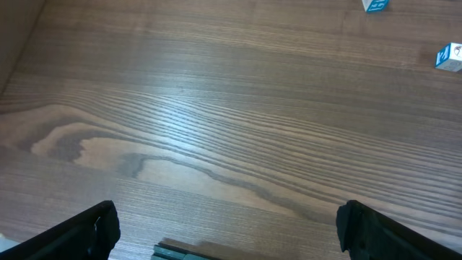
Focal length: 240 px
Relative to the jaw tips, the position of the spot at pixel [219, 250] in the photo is lower.
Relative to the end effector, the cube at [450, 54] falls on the right.
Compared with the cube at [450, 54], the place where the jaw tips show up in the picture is lower.
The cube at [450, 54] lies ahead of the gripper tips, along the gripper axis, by 29.4 centimeters.
